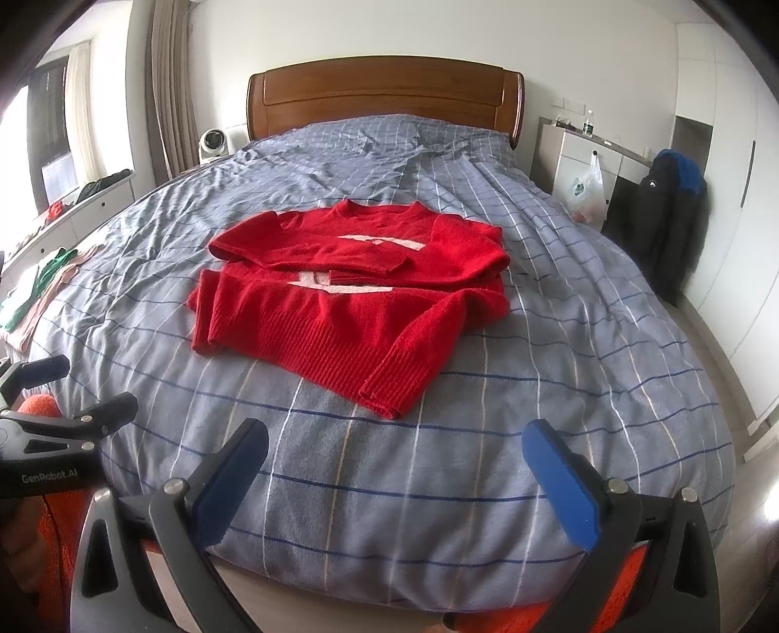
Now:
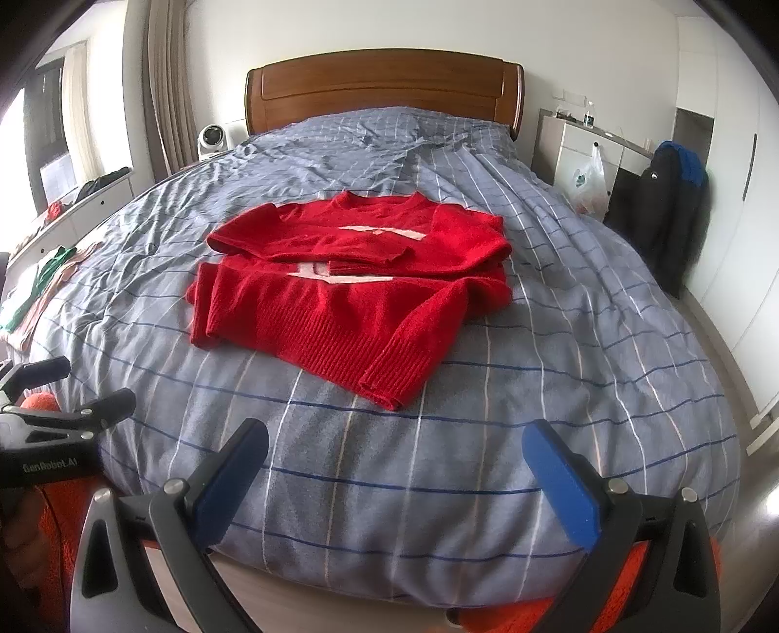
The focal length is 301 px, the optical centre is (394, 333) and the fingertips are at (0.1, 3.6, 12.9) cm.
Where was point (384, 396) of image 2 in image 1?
[384, 405]
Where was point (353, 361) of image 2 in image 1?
[353, 370]
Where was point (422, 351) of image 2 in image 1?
[421, 361]
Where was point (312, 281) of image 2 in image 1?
[313, 290]
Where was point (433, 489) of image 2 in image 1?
[430, 496]
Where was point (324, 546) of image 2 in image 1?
[324, 551]
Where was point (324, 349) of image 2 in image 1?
[325, 359]
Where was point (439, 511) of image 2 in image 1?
[437, 518]
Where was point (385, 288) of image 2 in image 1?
[385, 299]
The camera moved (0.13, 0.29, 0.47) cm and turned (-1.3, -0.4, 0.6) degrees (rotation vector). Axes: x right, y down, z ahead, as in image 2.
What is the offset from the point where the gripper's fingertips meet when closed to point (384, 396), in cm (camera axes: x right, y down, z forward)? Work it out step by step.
In image 1: (384, 405)
Lens distortion: small
Corrected for the turn = (384, 405) rotated by (1.3, 0.4, -0.6) degrees = (387, 398)
Shift in x = 387 − 384 = 3 px, too small to triangulate
Estimated depth ≈ 21.1 cm
Right of the camera = (x − centre x) × depth / focal length = (384 − 394) × 21.1 / 301 = -0.7 cm
Down from the camera = (y − centre y) × depth / focal length = (396 − 333) × 21.1 / 301 = 4.4 cm
From the fingertips = (right, down, depth) − fingertips = (-0.7, 4.4, 21.1) − (0.1, 3.6, 12.9) = (-0.8, 0.8, 8.2) cm
Between the fingers? no
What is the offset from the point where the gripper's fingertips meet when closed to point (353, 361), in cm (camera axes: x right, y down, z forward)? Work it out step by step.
In image 1: (353, 370)
Lens distortion: small
Corrected for the turn = (353, 370) rotated by (1.3, 0.4, -0.6) degrees = (356, 363)
Shift in x = 356 − 353 = 3 px, too small to triangulate
Estimated depth ≈ 23.2 cm
Right of the camera = (x − centre x) × depth / focal length = (353 − 394) × 23.2 / 301 = -3.2 cm
Down from the camera = (y − centre y) × depth / focal length = (361 − 333) × 23.2 / 301 = 2.2 cm
From the fingertips = (right, down, depth) − fingertips = (-3.2, 2.2, 23.2) − (0.1, 3.6, 12.9) = (-3.3, -1.4, 10.3) cm
Between the fingers? no
